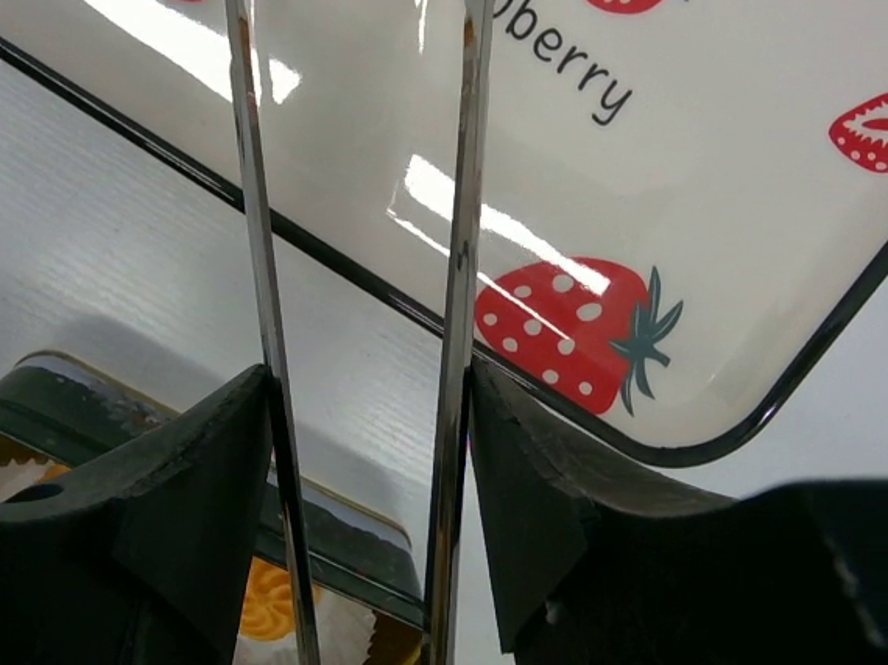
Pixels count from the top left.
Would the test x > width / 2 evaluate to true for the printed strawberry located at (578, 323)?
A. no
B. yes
B. yes
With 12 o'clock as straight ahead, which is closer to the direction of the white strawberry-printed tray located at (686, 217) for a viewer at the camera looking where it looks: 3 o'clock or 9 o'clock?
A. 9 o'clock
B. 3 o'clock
B. 3 o'clock
